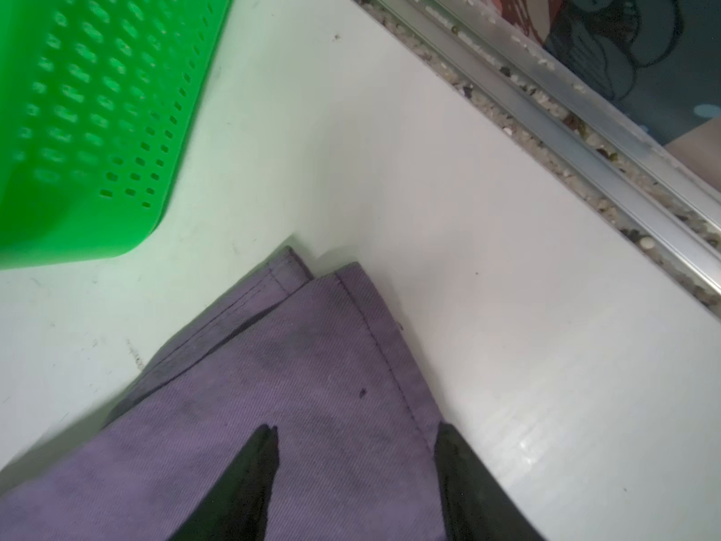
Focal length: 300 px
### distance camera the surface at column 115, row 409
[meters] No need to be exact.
That's 0.17 m.

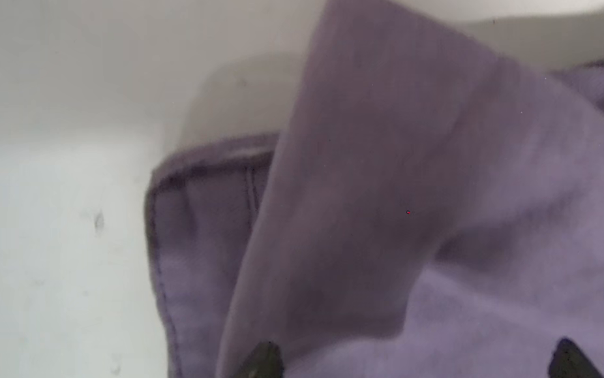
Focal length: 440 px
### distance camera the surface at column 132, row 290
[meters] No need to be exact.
That's 0.20 m.

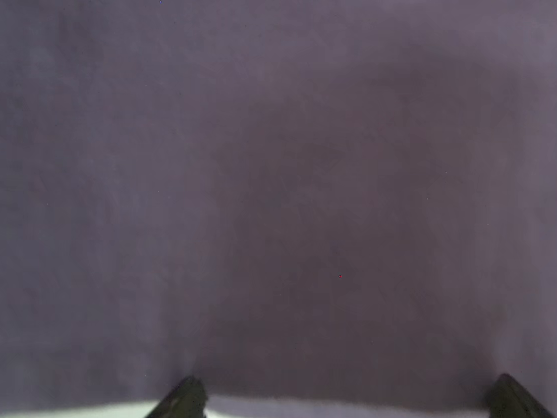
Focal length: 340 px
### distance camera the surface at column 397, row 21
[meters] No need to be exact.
That's 0.09 m.

